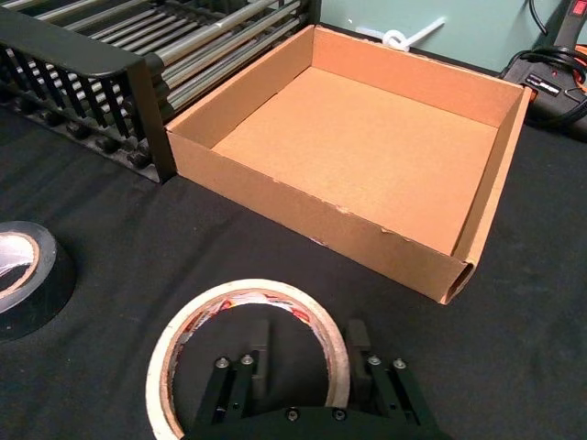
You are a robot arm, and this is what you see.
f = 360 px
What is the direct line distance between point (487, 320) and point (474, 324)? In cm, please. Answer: 0.8
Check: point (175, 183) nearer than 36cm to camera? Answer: Yes
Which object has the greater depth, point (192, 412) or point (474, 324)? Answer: point (474, 324)
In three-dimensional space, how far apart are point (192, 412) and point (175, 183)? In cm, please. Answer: 15.2
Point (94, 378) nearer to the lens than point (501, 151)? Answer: Yes
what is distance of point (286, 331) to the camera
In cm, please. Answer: 18.8
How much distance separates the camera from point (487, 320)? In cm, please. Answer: 19.5
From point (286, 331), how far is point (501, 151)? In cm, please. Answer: 18.8
